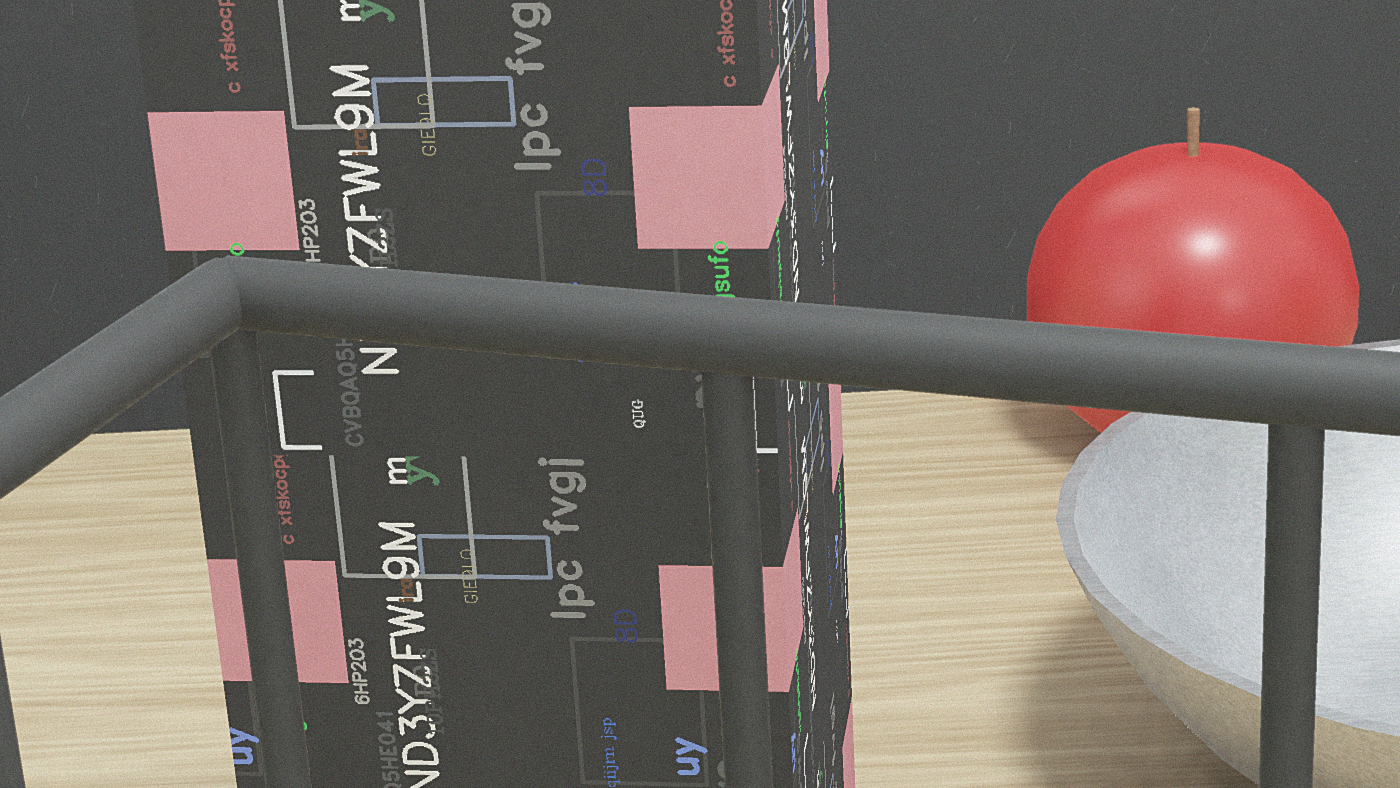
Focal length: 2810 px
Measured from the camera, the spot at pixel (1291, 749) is 24 centimetres away.
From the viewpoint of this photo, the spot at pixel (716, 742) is 34 centimetres away.
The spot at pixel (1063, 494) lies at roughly 49 centimetres from the camera.
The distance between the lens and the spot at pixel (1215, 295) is 58 centimetres.
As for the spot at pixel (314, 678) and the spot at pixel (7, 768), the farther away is the spot at pixel (314, 678).
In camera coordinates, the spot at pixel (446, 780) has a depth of 35 centimetres.
